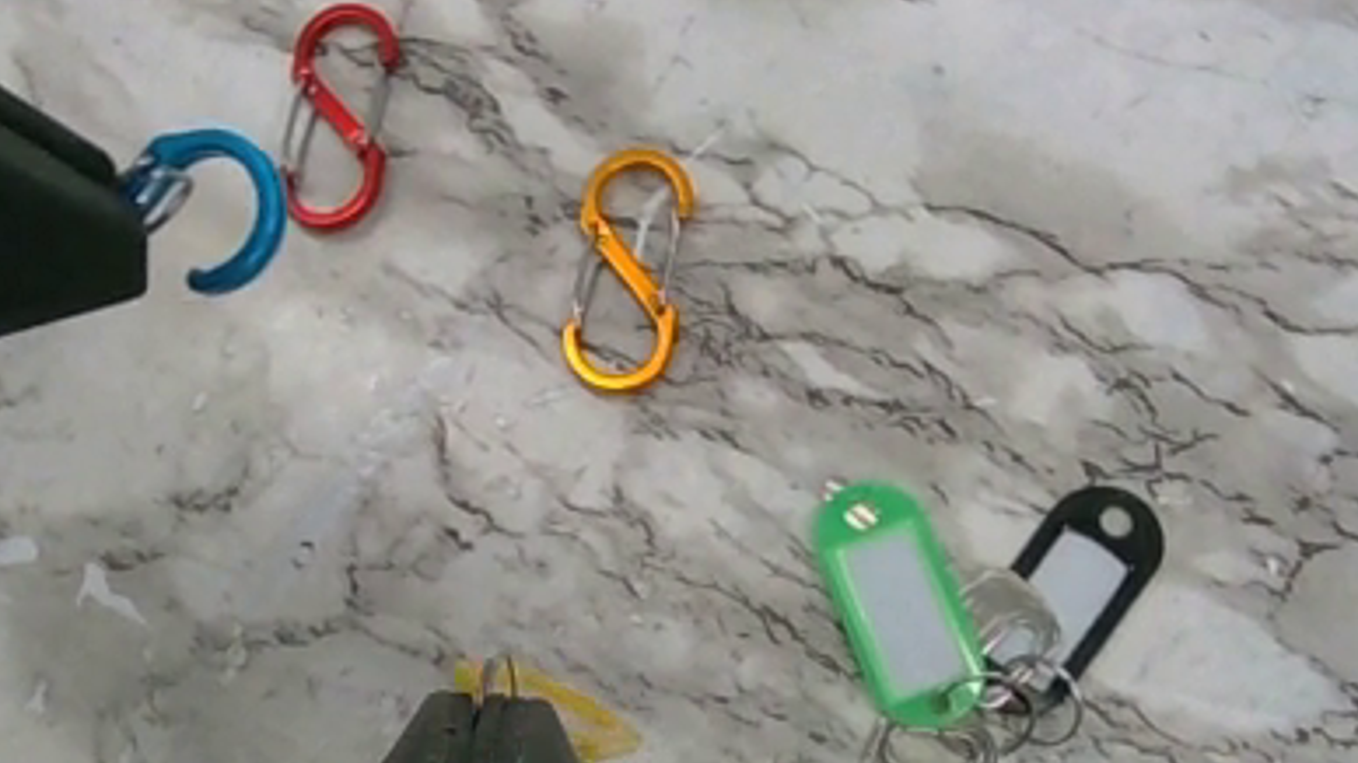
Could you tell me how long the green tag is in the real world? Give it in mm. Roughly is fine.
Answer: approximately 48 mm
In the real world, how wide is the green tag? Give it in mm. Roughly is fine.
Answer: approximately 23 mm
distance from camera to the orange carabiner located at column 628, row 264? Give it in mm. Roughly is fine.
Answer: approximately 277 mm
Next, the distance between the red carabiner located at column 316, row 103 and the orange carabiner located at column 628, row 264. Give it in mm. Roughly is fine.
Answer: approximately 77 mm
